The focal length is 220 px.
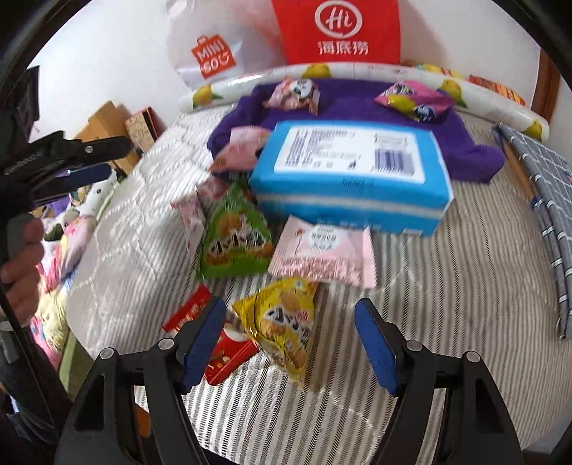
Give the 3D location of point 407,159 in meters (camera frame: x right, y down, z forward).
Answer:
(0.089, -0.064, 0.142)

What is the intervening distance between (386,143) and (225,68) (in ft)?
1.298

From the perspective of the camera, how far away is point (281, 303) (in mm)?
120

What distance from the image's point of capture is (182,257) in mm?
209

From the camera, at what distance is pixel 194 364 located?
6.8 cm

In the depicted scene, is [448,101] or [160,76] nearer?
[448,101]

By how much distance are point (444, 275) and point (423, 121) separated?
24.1 cm

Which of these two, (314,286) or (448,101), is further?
(448,101)

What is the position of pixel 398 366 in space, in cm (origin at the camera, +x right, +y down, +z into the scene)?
(3.7, 4.3, 6.1)

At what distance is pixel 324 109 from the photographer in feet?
0.985

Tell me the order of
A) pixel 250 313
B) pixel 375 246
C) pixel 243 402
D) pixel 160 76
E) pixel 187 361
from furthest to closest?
1. pixel 160 76
2. pixel 375 246
3. pixel 243 402
4. pixel 250 313
5. pixel 187 361

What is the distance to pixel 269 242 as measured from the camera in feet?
0.579

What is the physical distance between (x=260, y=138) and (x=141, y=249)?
194mm

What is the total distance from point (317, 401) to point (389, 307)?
8.7cm

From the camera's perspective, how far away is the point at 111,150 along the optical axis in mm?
112

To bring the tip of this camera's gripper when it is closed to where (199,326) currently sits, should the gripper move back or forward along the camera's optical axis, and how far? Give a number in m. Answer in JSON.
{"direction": "back", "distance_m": 0.048}

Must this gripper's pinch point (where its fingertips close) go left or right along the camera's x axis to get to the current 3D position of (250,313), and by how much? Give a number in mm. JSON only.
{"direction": "left", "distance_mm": 22}

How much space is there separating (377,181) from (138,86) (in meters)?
0.874

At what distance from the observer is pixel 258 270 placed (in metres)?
0.180

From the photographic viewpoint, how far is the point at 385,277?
0.161m

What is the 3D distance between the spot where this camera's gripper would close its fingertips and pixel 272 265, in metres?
0.047

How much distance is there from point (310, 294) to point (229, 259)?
71 millimetres

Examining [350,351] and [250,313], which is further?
[350,351]

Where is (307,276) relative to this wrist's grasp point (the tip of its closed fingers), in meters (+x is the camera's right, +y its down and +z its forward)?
(0.012, -0.012, 0.029)

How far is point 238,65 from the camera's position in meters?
0.328

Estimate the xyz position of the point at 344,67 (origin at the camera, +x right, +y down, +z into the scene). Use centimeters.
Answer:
(9.4, -30.6, 28.3)

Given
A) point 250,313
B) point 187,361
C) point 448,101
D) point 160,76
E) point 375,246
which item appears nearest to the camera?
point 187,361
